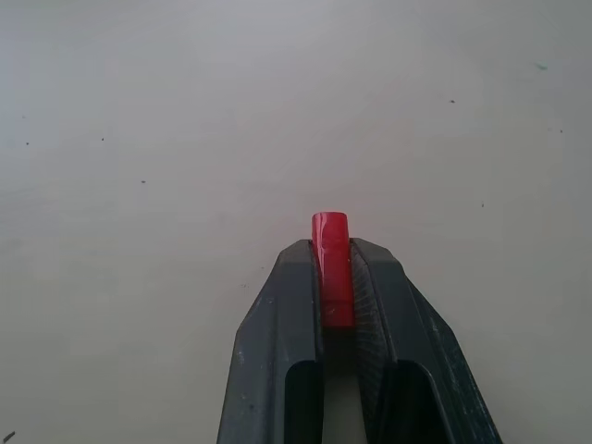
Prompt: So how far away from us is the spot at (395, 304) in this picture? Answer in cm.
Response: Its depth is about 6.9 cm.

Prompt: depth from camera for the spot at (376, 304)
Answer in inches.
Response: It's 2.7 in away.

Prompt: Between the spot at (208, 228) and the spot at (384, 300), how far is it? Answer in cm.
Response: roughly 6.3 cm

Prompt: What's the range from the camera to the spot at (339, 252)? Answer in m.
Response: Its depth is about 0.092 m.

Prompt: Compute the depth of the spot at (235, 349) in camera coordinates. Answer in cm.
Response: The camera is 6.5 cm from the spot at (235, 349).

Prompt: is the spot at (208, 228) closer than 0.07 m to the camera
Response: No

